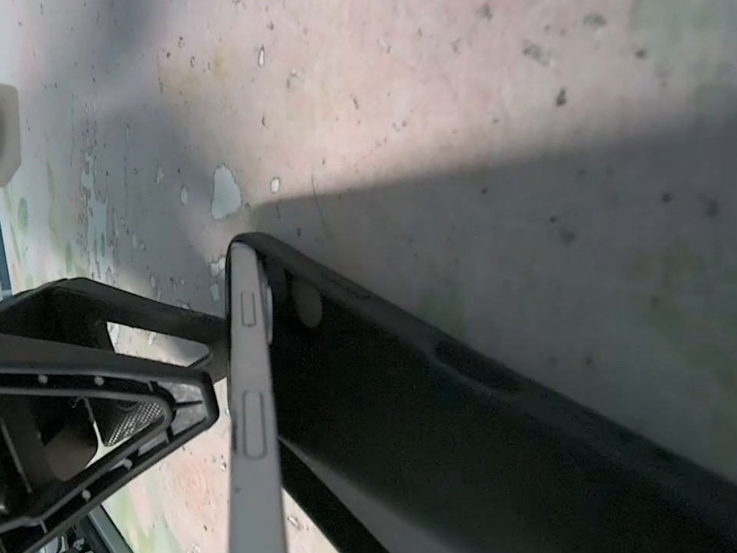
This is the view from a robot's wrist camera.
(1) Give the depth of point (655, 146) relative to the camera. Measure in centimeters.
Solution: The distance between the lens and point (655, 146) is 10.0cm.
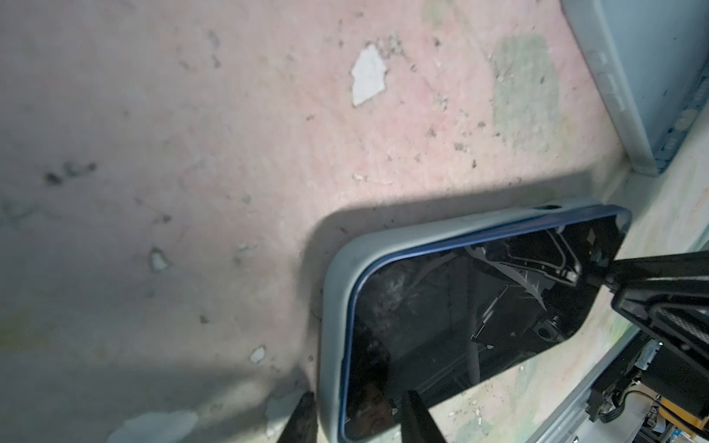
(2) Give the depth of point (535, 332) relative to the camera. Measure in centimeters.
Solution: The distance between the lens and point (535, 332) is 13.0cm.
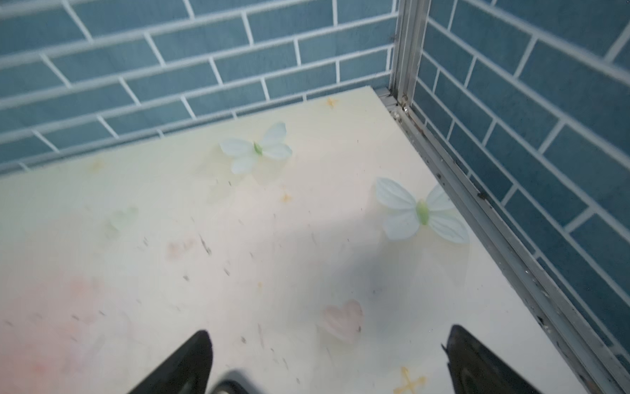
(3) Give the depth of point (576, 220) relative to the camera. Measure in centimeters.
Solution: The distance between the lens and point (576, 220) is 21.9cm.
